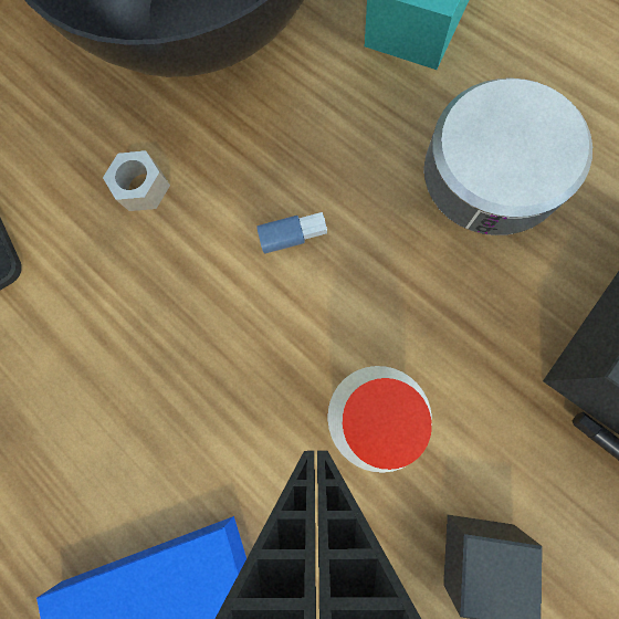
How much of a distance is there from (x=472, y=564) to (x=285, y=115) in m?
0.278

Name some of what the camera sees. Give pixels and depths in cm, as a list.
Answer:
- nut (130, 170): 27.3 cm
- plug (290, 231): 25.1 cm
- block (156, 580): 21.0 cm
- bottle (379, 419): 14.1 cm
- cube (492, 569): 18.7 cm
- can (506, 156): 22.5 cm

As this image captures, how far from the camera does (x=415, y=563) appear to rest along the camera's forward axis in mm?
220

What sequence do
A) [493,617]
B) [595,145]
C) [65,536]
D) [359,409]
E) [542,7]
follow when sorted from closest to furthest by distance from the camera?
[359,409] < [493,617] < [65,536] < [595,145] < [542,7]

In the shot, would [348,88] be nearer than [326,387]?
No

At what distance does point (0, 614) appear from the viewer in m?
0.232

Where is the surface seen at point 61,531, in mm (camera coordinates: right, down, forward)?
(-142, 127, 239)

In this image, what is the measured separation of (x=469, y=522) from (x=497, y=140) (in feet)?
0.663

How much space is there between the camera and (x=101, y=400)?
25.2 centimetres

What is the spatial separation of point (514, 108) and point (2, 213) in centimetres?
33.0

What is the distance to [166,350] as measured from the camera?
0.255 m

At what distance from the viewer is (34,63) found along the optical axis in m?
0.307

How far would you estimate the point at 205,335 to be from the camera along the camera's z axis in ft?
0.836

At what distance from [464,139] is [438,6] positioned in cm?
8.4

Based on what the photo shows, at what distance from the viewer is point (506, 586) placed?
185mm

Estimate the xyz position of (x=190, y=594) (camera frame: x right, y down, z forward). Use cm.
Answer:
(-5.9, 14.2, 20.8)

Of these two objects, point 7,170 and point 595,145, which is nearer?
point 595,145

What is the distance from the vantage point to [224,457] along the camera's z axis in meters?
0.239
